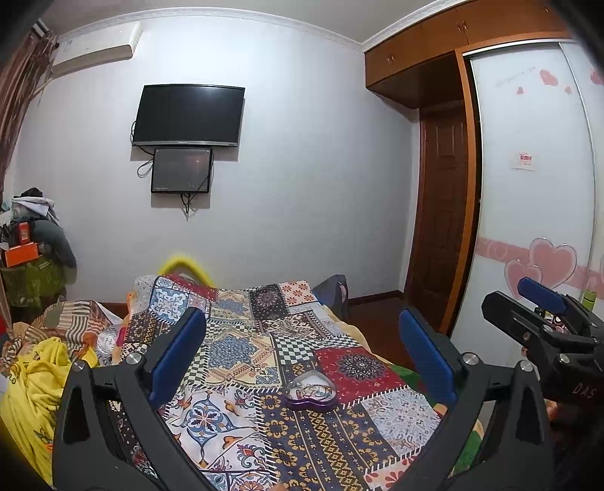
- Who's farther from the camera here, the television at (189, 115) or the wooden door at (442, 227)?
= wooden door
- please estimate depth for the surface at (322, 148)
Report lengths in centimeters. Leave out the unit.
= 168
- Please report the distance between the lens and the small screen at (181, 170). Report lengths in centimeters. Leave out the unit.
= 126
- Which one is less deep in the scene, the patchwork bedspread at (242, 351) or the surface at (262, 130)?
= patchwork bedspread at (242, 351)
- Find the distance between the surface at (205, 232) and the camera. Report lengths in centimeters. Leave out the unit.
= 147
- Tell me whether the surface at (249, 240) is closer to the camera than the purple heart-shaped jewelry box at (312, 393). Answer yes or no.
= no
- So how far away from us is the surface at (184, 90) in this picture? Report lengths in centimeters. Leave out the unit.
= 114
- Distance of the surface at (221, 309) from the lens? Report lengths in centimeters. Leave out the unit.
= 74
